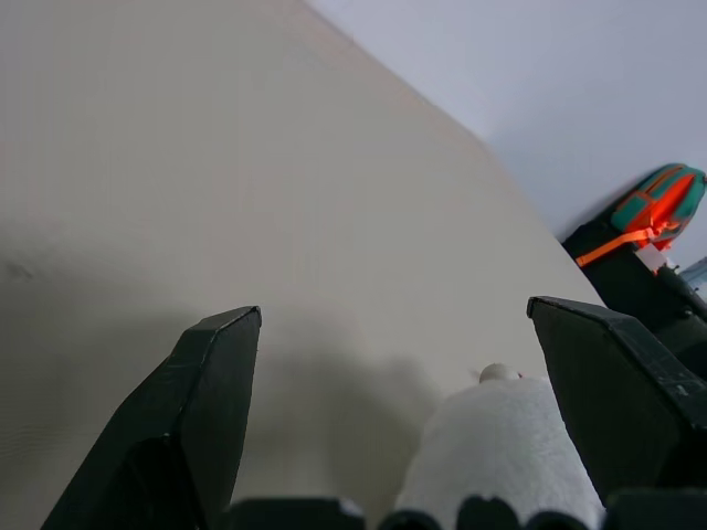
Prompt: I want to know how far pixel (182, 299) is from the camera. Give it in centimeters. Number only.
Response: 12.6

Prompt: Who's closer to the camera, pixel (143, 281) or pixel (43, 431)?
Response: pixel (43, 431)

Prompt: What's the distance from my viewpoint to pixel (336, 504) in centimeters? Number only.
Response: 5.4

